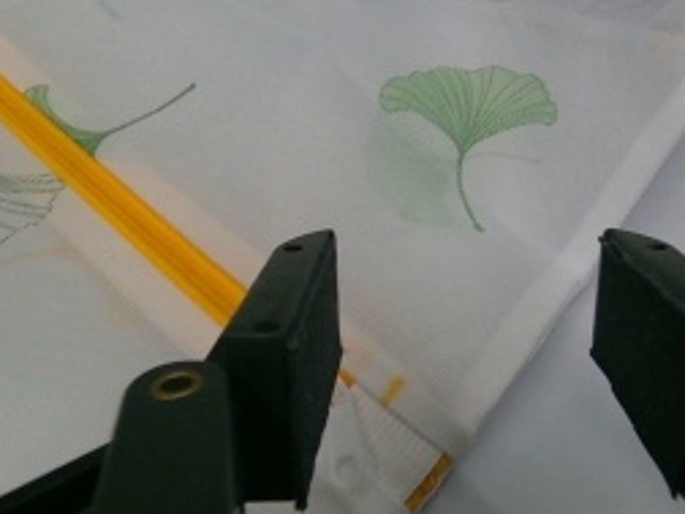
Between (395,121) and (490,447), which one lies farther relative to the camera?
(395,121)

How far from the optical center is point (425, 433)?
0.135 metres

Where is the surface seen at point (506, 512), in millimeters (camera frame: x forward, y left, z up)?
(129, -37, -57)

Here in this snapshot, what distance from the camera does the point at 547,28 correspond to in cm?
19.2

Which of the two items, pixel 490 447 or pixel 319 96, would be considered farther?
pixel 319 96

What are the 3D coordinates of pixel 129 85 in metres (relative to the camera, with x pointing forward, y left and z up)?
(0.198, 0.068, 0.055)

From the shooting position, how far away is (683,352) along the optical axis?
0.070 metres

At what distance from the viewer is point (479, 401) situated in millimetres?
139

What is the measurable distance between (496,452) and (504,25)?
0.461ft

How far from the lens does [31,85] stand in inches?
7.70

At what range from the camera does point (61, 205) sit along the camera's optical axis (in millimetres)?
173

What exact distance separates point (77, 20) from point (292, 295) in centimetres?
18.0

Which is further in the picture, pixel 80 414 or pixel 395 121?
pixel 395 121

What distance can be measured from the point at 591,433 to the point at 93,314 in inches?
4.98

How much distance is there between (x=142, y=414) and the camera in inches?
2.60

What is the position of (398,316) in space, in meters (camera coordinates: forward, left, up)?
(0.150, -0.015, -0.015)

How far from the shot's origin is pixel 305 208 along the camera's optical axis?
0.172 meters

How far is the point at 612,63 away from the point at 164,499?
0.182 metres

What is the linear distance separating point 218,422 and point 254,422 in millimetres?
12

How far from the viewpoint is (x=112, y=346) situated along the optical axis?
6.01 inches
